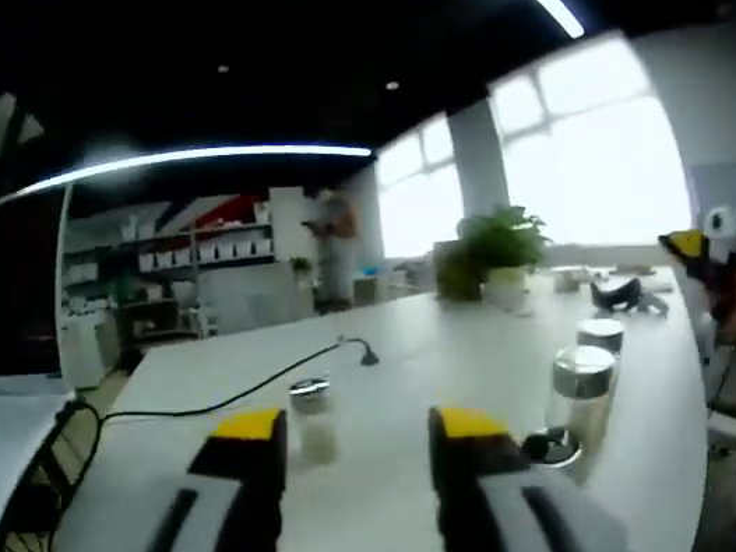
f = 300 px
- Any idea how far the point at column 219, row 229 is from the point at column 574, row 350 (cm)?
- Roughly 550.2 centimetres in a straight line.
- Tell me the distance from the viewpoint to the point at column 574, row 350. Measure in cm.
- Close to 20.2 centimetres.
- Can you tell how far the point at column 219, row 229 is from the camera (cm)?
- Approximately 480.3 centimetres.
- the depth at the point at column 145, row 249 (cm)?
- Close to 417.2 centimetres.
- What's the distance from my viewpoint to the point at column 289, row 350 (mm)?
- 742 millimetres.
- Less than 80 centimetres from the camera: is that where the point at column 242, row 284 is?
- no
